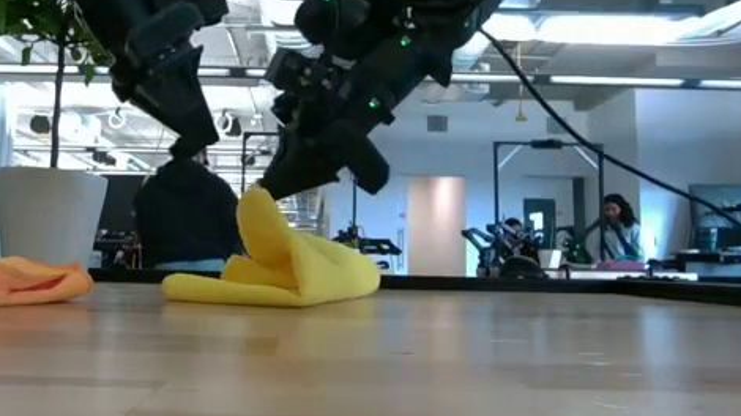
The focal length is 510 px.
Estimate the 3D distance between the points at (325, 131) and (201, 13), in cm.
12.8
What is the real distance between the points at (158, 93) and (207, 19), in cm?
7.6
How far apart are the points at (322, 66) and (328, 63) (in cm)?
0.6
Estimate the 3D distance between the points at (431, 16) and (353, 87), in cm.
9.2
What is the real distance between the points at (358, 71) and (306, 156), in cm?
8.9
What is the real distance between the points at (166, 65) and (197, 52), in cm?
2.9
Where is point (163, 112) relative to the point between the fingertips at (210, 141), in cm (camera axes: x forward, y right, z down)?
0.3, -4.2, -2.5
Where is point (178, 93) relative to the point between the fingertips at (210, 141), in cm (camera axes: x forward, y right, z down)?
-4.1, -1.8, -3.2
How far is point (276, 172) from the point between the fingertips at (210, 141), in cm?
6.6
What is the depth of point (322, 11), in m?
0.481
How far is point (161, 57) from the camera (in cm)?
38.7
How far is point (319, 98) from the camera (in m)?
0.445
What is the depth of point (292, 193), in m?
0.478
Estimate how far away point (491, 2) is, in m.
0.463
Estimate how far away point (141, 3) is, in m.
0.399
